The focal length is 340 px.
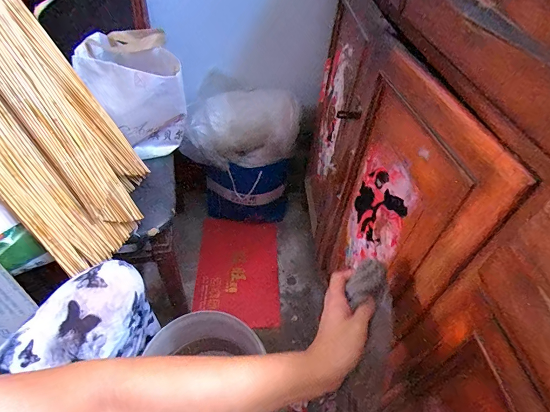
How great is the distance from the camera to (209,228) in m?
1.046

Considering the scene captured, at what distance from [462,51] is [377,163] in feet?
0.701

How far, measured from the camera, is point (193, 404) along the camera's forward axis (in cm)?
34.3

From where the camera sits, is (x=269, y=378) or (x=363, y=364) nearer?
(x=269, y=378)

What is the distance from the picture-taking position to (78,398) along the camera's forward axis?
0.294m

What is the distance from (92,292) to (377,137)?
1.593ft

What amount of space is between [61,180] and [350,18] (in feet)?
1.995

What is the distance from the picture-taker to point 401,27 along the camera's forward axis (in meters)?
0.466

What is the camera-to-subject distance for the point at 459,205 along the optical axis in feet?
1.210

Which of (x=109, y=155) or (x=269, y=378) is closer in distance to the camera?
(x=269, y=378)

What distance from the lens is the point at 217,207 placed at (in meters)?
1.025

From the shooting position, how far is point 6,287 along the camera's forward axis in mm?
542

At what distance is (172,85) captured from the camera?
667 mm

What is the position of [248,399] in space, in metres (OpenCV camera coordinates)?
(-0.028, 0.207, 0.360)

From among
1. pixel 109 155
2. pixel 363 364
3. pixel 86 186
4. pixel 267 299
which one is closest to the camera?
pixel 86 186

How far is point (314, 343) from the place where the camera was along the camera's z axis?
1.314 ft

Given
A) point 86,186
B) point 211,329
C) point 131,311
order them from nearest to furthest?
point 131,311, point 86,186, point 211,329

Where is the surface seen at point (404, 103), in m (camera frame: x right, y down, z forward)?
(0.181, -0.143, 0.469)

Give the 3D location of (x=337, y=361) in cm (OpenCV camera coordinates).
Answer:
(7.1, 17.6, 38.1)

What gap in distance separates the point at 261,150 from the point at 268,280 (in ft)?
1.327

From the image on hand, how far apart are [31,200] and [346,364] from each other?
0.516m

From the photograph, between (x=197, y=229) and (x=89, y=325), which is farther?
(x=197, y=229)

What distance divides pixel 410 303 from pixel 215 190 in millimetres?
642
